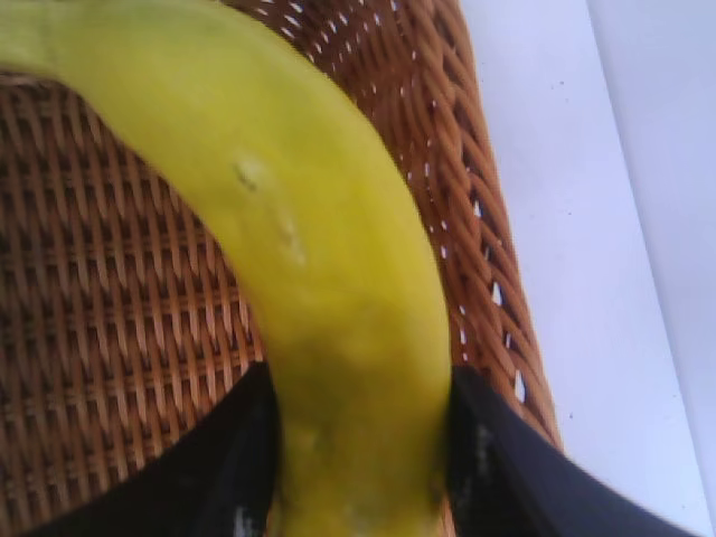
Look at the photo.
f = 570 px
The depth at the surface at <539, 512> is 3 inches.
Looking through the camera, the surface at <699, 351> is about 11 inches away.
Measured from the camera, the surface at <632, 401> is 11 inches away.
The range from the camera to the surface at <632, 56> is 12 inches.
Relative to the camera, the surface at <612, 375> sits at a depth of 11 inches.
Measured in 3D, the distance from the surface at <632, 56> to the surface at <284, 415> is 11 inches.
From the viewpoint of this photo, the surface at <284, 415> is 4 inches away.
The vector from the surface at <565, 47> to the surface at <612, 375> has a length of 6 inches.
